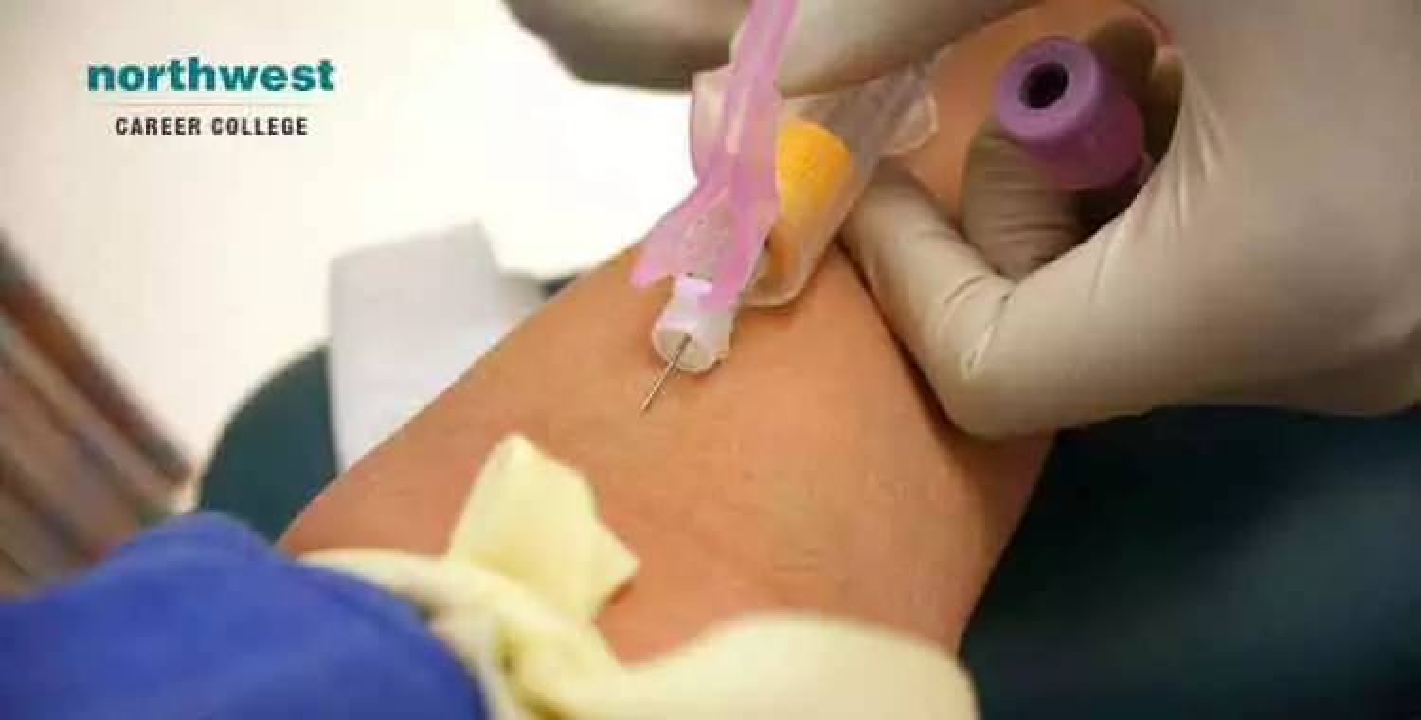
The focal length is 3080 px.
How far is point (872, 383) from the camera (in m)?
0.384
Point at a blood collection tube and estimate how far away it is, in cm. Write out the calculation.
Position in the image: (1071, 116)
Edges: (1014, 55), (1137, 186)
Span in the image = sqrt((1137 - 1014)**2 + (186 - 55)**2) = 180 px
Actual span ~ 2.3 cm
Depth = focal length * actual span / span in the image = 3080 * 2.3 / 180 = 39.4 cm
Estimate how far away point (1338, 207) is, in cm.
36.1
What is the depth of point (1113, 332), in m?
0.373
